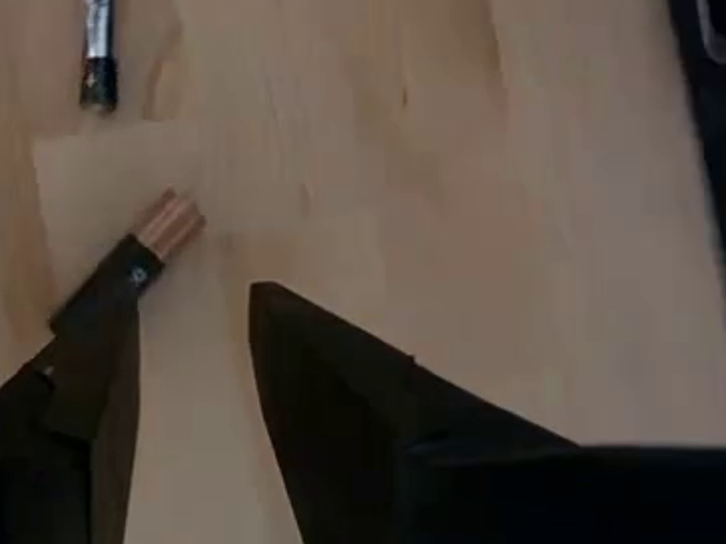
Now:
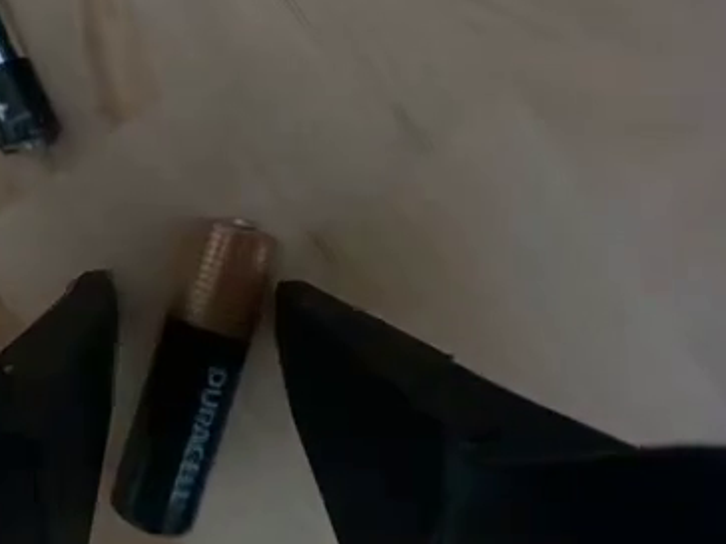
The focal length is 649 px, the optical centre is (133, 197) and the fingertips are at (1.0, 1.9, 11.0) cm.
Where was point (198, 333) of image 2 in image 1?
[140, 247]
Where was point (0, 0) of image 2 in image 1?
[117, 25]
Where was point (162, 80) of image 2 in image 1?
[181, 108]
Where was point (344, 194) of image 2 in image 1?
[255, 219]
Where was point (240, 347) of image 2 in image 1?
[159, 264]
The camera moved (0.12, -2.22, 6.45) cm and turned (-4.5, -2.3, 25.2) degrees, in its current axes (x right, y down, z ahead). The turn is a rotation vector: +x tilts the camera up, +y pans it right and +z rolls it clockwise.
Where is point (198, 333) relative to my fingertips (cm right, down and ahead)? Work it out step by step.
Match in image 1: (140, 247)
Lens distortion: small
Without the rotation = (140, 247) rotated by (4.5, 2.3, -25.2) degrees = (175, 184)
Shift in y = 184 − 333 = -149 px
Pixels from centre = 184 − 197 = -13 px
Depth = (focal length × move down − pixels from centre × move ahead) / shift = (649 × (-2.22) − (-13) × 6.45) / (-149) = (-1440.78 − (-83.85)) / (-149) = -1356.93 / (-149) = 9.1 cm
Right of the camera = (x − centre x) × depth / focal length = (198 − 133) × 9.1 / 649 = 0.9 cm
Down from the camera = (y − centre y) × depth / focal length = (333 − 197) × 9.1 / 649 = 1.9 cm
From the fingertips = (right, down, depth) − fingertips = (0.9, 1.9, 9.1) − (1.0, 1.9, 11.0) = (-0.1, 0.0, -1.9) cm
Between the fingers? yes
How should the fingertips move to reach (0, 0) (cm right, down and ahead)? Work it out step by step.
Match in image 1: (117, 25)
Lens distortion: small
Without the rotation = (117, 25) rotated by (4.5, 2.3, -25.2) degrees = (58, -10)
Shift in x = 58 − 0 = 58 px
Pixels from centre = 58 − 133 = -75 px
Depth = (focal length × move right − pixels from centre × move ahead) / shift = (649 × 0.12 − (-75) × 6.45) / 58 = (77.88 − (-483.75)) / 58 = 561.63 / 58 = 9.7 cm
Right of the camera = (x − centre x) × depth / focal length = (0 − 133) × 9.7 / 649 = -2.0 cm
Down from the camera = (y − centre y) × depth / focal length = (0 − 197) × 9.7 / 649 = -2.9 cm
From the fingertips = (right, down, depth) − fingertips = (-2.0, -2.9, 9.7) − (1.0, 1.9, 11.0) = (-3.0, -4.8, -1.3) cm
Between the fingers? no
